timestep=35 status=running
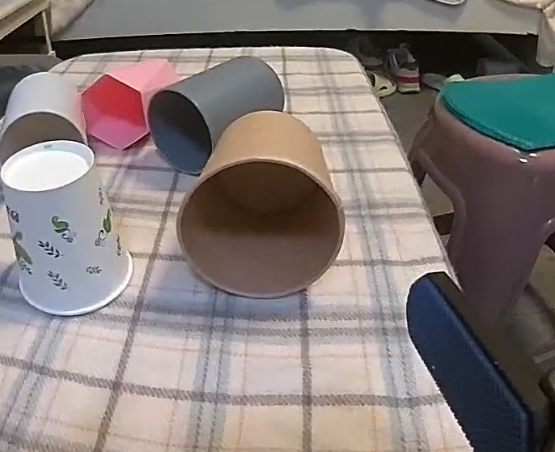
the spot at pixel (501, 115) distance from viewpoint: 22 inches
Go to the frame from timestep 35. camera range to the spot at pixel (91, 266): 10 inches
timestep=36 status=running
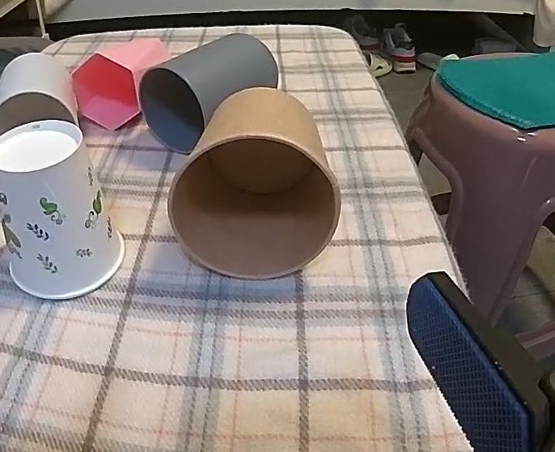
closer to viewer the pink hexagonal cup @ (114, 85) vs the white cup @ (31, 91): The white cup
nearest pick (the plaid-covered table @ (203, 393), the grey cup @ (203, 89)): The plaid-covered table
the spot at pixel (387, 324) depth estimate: 10 inches
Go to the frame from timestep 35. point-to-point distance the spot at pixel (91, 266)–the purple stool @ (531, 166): 18 inches
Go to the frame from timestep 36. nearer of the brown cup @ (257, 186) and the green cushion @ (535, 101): The brown cup
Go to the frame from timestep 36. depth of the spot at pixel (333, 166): 14 inches
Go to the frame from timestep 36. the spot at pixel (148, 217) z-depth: 13 inches
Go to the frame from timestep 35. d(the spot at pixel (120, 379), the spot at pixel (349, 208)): 8 inches
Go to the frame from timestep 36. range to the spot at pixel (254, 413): 9 inches
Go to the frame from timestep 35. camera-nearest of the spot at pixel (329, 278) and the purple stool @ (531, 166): The spot at pixel (329, 278)
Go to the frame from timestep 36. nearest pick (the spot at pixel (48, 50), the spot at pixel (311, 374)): The spot at pixel (311, 374)
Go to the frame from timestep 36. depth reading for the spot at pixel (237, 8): 56 inches
